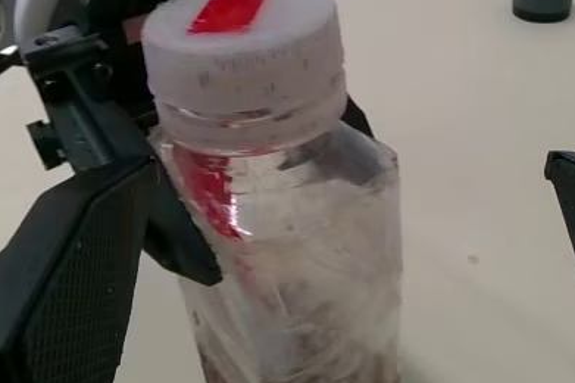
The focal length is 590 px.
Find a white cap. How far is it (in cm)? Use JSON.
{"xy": [275, 67], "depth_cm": 11.5}
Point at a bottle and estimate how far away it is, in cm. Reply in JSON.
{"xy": [271, 239], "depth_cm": 12.7}
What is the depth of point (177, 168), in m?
0.133
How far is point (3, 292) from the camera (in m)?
0.062
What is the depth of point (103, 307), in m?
0.076
